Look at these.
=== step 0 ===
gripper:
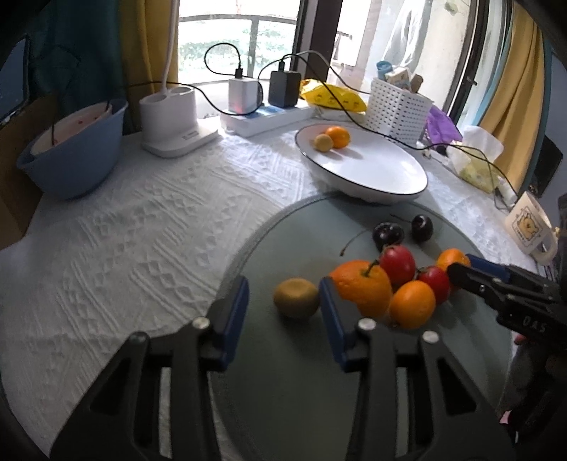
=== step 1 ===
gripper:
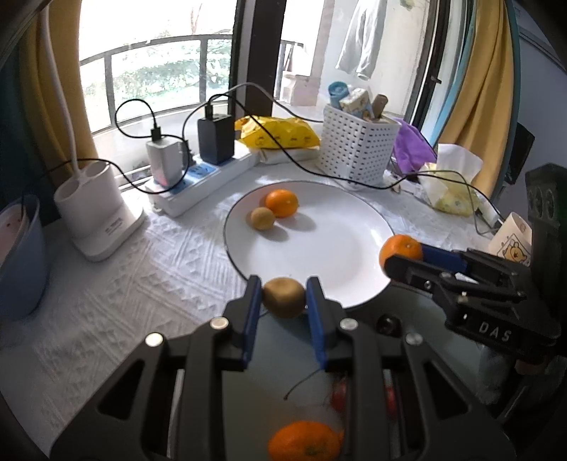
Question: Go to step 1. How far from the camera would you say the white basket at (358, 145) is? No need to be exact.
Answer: 274 mm or so.

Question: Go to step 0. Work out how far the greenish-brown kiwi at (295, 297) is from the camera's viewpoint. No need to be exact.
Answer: Approximately 120 mm.

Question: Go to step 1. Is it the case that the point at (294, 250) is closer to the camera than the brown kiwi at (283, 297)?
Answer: No.

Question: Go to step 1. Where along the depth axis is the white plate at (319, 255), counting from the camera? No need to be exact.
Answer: Maybe 218 mm.

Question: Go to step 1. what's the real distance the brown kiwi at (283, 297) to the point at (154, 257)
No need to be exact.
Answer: Straight line: 158 mm.

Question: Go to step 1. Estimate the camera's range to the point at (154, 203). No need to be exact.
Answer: Maybe 252 mm.

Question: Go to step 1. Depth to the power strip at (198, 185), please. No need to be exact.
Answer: About 258 mm from the camera.

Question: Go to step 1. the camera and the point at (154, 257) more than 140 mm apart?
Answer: Yes.

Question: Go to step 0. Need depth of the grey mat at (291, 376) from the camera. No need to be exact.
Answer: Depth: 108 mm.

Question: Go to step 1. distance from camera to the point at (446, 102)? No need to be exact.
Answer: The depth is 772 mm.

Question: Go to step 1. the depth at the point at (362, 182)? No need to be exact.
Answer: 322 mm, roughly.

